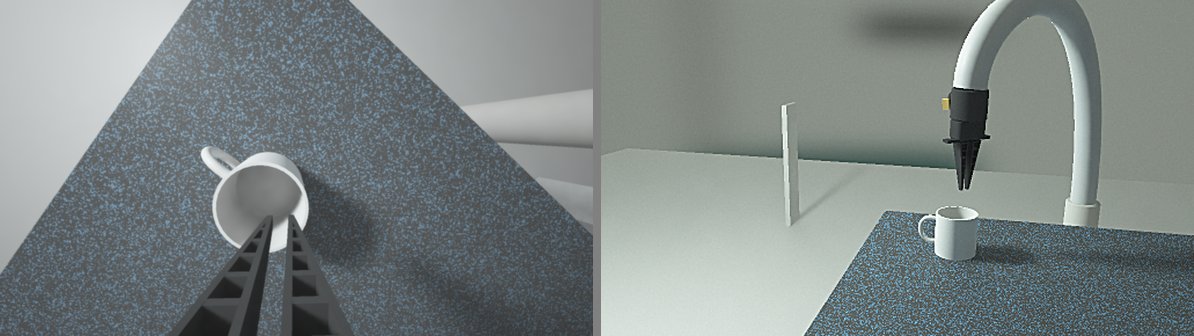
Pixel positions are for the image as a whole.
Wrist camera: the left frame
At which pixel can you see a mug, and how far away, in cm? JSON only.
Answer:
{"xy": [256, 195], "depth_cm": 29.5}

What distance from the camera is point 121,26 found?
109.6 cm

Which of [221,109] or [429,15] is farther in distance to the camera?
[429,15]

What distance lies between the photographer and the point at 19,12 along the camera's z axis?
1.072m

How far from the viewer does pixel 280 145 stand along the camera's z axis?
289mm

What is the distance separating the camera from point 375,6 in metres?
1.122

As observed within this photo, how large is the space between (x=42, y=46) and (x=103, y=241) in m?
1.410

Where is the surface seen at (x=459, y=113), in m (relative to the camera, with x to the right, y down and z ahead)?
(0.204, -0.069, 0.291)

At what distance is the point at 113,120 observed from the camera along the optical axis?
0.277 m

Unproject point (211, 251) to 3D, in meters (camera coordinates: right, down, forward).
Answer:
(-0.113, 0.111, 0.309)

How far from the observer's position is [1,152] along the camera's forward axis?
117.1 cm

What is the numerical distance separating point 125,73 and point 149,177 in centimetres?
116.2

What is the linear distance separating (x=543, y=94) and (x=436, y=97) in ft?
4.886

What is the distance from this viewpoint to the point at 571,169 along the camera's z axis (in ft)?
4.247

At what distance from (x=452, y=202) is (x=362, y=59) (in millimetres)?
221

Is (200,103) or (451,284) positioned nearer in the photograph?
(200,103)

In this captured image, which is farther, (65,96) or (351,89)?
(65,96)

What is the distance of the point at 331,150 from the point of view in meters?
0.293
